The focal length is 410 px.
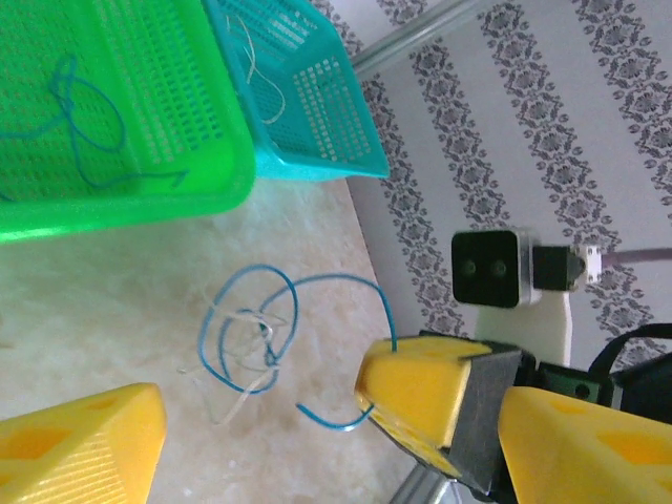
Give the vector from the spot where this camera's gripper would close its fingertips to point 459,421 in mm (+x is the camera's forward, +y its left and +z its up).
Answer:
(59, -48, -28)

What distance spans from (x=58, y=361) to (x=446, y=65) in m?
0.77

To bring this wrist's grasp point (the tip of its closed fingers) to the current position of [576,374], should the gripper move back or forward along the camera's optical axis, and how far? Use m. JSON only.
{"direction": "forward", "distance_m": 0.090}

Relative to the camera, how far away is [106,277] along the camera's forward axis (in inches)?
11.65

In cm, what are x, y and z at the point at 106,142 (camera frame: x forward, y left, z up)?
(32.8, 17.8, 9.1)

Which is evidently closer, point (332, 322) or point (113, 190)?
point (113, 190)

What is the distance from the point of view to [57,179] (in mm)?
283

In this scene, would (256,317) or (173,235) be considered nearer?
(173,235)

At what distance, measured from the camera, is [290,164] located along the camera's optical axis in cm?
36.7

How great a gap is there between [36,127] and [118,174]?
2.43 inches

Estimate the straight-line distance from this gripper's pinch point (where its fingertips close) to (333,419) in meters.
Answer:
0.41

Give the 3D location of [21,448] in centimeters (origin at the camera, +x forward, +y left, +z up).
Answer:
(7.0, 5.2, -3.3)

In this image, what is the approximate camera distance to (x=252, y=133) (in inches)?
13.40

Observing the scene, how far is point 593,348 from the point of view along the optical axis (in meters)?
0.64

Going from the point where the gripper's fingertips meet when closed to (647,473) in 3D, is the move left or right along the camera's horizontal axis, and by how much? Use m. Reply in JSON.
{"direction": "right", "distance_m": 0.045}

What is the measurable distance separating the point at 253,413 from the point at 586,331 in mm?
544

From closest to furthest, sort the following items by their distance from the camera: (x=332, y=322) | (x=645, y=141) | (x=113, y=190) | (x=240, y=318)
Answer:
(x=113, y=190)
(x=240, y=318)
(x=332, y=322)
(x=645, y=141)

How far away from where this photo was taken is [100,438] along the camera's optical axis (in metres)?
0.07

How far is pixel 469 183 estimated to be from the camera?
0.74 metres

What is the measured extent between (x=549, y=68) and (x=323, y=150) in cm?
40.2

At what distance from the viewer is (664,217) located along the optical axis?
1.968 ft

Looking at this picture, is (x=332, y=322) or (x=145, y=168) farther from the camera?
(x=332, y=322)

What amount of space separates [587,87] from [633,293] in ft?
1.08

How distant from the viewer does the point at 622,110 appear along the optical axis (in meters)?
0.63

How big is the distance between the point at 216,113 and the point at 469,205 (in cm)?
53.2

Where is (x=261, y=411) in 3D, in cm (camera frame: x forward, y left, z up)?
(38.4, 6.2, -14.5)

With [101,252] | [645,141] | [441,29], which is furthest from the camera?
[441,29]
